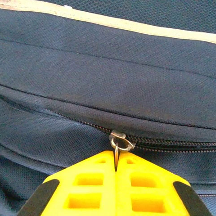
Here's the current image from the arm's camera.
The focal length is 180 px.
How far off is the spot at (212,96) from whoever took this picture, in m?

approx. 0.112 m

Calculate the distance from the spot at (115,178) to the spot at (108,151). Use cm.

approx. 2.5 cm

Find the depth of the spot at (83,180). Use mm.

approx. 71 mm

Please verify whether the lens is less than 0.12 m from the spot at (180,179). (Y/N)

Y

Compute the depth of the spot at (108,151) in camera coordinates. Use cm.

approx. 9.0 cm

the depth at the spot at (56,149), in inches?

approx. 4.7 in

